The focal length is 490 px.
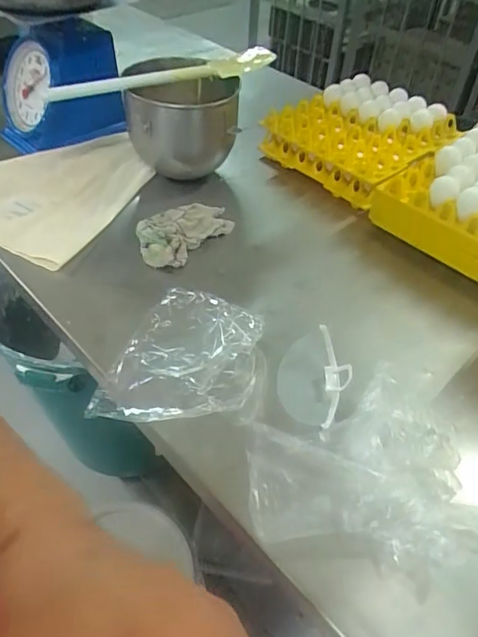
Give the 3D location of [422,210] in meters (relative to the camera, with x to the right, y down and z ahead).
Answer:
(0.292, -0.173, 0.774)

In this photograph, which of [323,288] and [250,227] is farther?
[250,227]

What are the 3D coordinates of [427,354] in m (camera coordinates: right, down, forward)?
(0.260, 0.050, 0.670)

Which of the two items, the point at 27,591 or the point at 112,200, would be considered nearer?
the point at 27,591

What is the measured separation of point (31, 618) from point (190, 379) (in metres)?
0.389

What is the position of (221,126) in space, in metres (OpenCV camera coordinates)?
(-0.031, -0.337, 0.854)

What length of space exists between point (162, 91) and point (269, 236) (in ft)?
1.096

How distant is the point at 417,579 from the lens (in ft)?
1.549

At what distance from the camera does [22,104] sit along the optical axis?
103.6cm

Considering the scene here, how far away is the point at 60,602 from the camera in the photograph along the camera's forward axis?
16.4 centimetres

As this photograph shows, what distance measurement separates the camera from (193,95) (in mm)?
949

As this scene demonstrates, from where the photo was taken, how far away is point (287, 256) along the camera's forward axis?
823mm

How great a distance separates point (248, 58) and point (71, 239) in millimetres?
468

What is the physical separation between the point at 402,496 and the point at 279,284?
376 mm

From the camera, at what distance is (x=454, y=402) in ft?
2.032

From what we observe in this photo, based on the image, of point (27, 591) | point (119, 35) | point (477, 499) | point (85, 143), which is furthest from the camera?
point (119, 35)

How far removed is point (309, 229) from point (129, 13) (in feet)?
3.924

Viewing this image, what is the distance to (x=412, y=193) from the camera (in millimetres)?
799

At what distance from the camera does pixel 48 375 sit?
0.805 m

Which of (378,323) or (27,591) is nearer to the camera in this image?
(27,591)

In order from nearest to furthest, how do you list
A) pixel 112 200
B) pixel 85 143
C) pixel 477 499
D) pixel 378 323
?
pixel 477 499 < pixel 378 323 < pixel 112 200 < pixel 85 143

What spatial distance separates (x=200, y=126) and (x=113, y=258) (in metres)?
0.266

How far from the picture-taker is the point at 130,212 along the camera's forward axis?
2.892 feet
